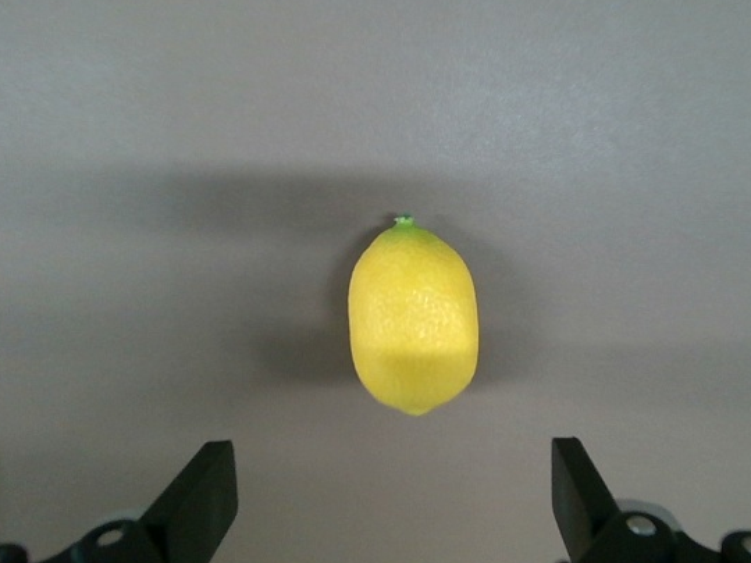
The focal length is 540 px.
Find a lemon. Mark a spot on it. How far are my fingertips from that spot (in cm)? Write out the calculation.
Where the fingertips would meet: pixel (395, 446), depth ~ 16.4 cm
Lemon: pixel (413, 296), depth ~ 22.5 cm
Ahead = object depth - fingertip depth = 22.5 - 16.4 = 6.1 cm
Right of the fingertips ~ 0.4 cm
Down from the fingertips ~ -4.1 cm
Total distance = sqrt(ahead**2 + right**2 + down**2) = sqrt(6.1**2 + 0.4**2 + (-4.1)**2) = 7.4 cm
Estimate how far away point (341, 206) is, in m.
0.271
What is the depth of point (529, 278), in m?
0.277
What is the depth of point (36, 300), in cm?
28.2
